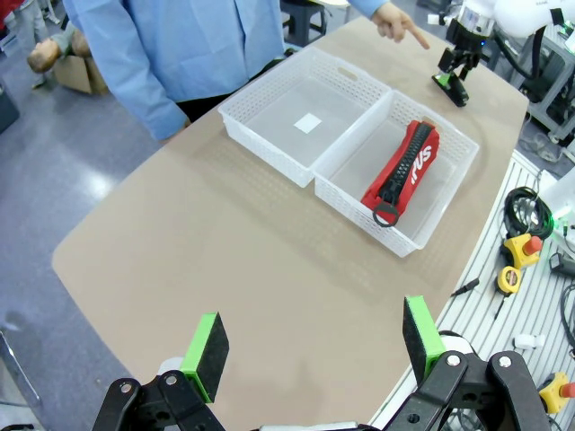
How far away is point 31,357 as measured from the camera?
117.4 cm

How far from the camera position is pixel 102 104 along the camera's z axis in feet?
6.32

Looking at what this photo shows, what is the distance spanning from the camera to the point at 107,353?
4.062 feet

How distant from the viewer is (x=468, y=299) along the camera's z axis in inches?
25.42

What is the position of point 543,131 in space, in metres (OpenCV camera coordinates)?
(2.079, -0.734, 2.024)

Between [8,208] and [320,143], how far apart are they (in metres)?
2.08

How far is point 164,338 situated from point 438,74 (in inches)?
35.67

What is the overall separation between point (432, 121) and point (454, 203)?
0.566ft

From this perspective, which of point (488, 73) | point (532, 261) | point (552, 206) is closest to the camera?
point (532, 261)

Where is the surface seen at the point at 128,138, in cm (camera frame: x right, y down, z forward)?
(-98.6, -50.3, 178.6)

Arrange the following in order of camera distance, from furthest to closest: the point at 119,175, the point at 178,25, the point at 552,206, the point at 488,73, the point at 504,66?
the point at 504,66
the point at 119,175
the point at 488,73
the point at 552,206
the point at 178,25

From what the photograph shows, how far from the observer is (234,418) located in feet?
1.34

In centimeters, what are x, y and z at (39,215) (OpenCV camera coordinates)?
(-147.7, -3.0, 152.6)

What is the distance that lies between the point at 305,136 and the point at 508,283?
0.57 m

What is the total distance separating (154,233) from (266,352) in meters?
0.28

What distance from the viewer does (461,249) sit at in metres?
0.55

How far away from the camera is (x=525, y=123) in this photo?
6.635ft

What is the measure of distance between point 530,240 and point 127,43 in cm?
95.6

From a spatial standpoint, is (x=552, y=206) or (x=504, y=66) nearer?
(x=552, y=206)

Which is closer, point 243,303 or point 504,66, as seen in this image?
point 243,303

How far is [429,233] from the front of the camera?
1.561 ft

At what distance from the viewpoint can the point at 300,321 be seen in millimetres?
483
